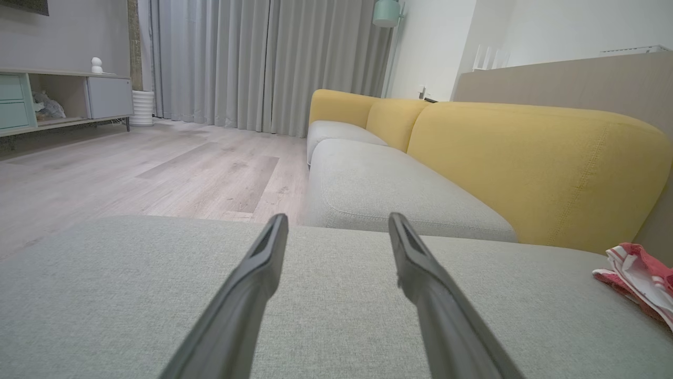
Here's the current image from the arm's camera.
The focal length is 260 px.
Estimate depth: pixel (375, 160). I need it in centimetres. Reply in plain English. Along the camera's viewing axis, pixel (375, 160) is 106.1 centimetres out.
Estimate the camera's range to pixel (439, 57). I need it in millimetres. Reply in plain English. From the lens, pixel (439, 57) is about 1990 millimetres away.
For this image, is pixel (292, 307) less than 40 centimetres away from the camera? yes
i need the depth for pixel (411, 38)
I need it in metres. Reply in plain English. The depth of pixel (411, 38) is 2.627 metres.
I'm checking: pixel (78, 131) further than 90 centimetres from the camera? yes
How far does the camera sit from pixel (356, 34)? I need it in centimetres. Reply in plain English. Pixel (356, 34) sits 322.8 centimetres from the camera.
